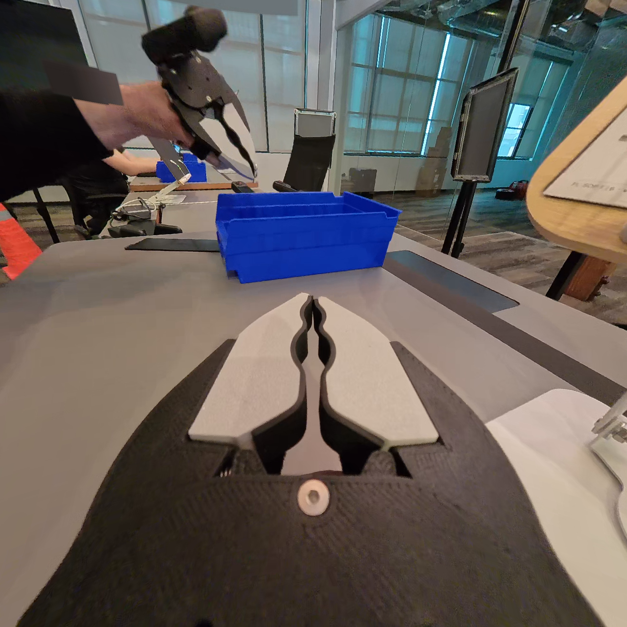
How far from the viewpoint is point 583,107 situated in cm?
423.3

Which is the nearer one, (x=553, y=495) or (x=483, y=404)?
(x=553, y=495)

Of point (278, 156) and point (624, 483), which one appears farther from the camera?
point (278, 156)

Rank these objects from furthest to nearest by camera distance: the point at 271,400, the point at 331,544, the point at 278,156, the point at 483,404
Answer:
the point at 278,156 > the point at 483,404 > the point at 271,400 > the point at 331,544

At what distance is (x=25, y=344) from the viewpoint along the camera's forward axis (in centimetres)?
27.9

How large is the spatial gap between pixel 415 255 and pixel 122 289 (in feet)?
1.775

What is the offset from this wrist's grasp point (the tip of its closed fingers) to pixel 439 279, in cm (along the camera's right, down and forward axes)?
(22.2, -5.2, 31.9)

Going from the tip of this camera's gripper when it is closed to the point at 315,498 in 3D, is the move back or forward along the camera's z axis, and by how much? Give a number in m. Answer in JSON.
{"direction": "back", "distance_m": 0.092}

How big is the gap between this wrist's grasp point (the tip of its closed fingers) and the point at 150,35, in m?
0.384

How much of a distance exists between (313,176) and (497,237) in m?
3.272

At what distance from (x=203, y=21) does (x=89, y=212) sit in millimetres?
2232

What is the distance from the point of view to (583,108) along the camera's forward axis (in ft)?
13.888

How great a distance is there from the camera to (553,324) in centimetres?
35.2

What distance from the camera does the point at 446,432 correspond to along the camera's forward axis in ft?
0.217

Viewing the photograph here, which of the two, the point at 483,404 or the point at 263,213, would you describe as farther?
the point at 263,213

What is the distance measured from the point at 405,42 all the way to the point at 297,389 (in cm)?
666.2

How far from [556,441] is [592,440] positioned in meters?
0.021

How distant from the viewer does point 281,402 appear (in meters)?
0.073

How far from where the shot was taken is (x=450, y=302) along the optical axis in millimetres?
393

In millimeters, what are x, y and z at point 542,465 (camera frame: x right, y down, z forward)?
(166, 109, 190)

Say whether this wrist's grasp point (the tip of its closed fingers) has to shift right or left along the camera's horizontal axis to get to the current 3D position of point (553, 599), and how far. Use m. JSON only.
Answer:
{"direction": "right", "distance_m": 0.038}

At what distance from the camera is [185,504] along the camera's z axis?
49 mm

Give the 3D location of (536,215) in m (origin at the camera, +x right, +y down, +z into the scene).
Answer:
(0.132, -0.058, 0.155)

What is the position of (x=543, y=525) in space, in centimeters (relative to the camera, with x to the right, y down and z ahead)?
(13.9, 12.8, 15.9)

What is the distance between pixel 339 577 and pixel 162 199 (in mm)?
1636

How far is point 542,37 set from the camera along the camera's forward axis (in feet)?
12.645

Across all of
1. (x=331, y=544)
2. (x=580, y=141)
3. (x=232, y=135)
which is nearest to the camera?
(x=331, y=544)
